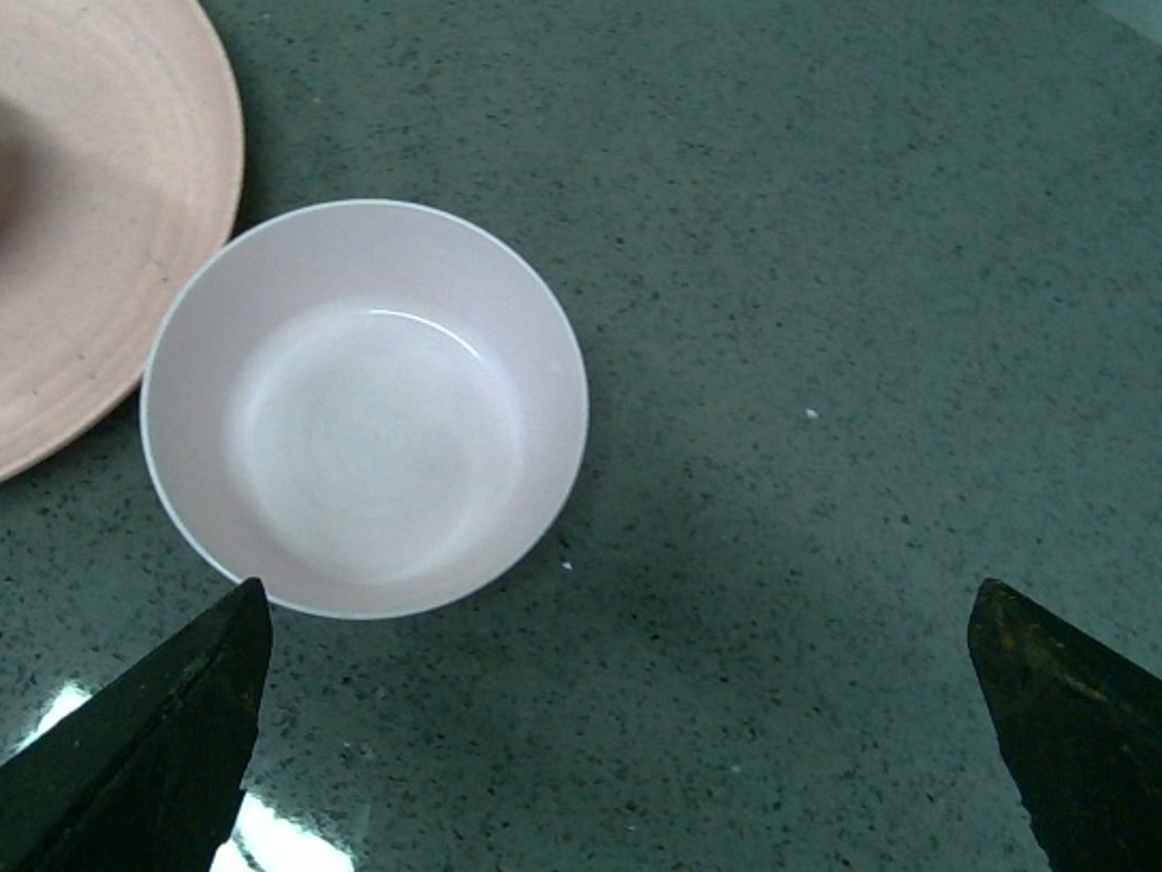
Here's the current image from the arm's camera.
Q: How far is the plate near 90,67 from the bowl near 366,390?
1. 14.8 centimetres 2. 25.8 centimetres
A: 1.
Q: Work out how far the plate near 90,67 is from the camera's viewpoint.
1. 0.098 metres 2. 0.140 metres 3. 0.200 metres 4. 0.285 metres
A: 4.
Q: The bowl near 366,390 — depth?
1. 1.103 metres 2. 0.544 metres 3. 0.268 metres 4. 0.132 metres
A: 3.
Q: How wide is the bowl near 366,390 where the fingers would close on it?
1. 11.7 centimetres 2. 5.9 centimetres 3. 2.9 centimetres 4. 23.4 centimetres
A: 1.
